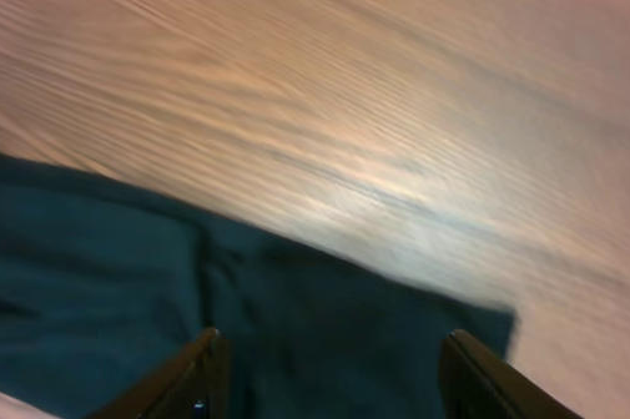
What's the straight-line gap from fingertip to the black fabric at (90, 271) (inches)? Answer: It's 11.2 inches.
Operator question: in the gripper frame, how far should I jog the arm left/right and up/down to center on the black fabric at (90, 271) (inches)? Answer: It's 7.4 inches left and 4.1 inches down.
